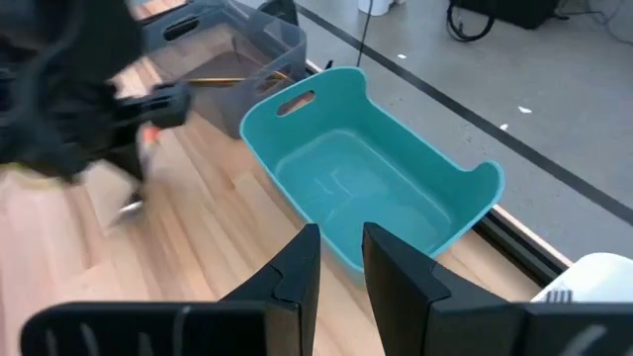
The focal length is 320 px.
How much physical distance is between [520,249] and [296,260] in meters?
0.266

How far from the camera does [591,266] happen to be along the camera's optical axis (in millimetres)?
199

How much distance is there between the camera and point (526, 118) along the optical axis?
1.535 meters

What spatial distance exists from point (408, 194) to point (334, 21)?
2.166 m

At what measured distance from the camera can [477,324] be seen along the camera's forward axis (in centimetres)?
4.6

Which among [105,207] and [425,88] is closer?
[105,207]

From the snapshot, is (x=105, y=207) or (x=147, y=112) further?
(x=105, y=207)

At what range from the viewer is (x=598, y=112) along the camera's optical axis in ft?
5.009

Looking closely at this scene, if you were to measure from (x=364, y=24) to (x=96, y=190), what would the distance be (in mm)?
2146

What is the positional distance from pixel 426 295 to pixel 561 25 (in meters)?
2.615

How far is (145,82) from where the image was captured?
47.6 cm

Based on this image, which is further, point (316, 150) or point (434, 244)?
point (316, 150)

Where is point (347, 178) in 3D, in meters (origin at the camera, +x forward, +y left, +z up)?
(0.341, -0.036, 0.001)

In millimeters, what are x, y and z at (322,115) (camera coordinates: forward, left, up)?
(354, -10, 71)

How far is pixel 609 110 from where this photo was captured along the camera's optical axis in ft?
5.022

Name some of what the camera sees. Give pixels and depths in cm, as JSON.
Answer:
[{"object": "teal bin", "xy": [376, 183], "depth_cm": 33.4}]

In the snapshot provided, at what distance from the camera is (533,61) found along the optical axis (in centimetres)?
178.1

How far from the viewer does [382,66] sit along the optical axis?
6.077ft
